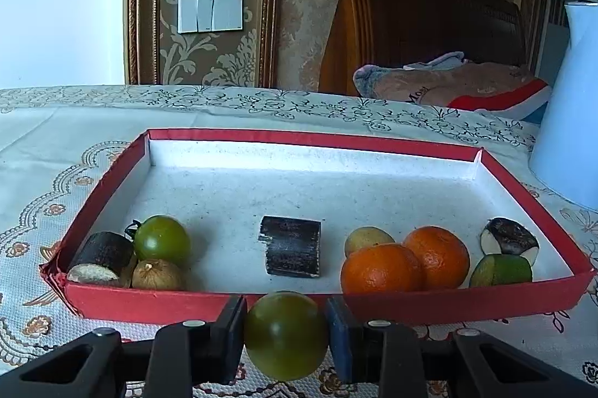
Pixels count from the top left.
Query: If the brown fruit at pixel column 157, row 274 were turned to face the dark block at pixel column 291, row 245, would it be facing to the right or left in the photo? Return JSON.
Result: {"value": "right"}
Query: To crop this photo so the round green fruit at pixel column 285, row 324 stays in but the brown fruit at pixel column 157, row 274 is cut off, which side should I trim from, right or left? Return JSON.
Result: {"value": "left"}
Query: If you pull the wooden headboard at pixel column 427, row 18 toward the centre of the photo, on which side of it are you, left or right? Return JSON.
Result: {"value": "left"}
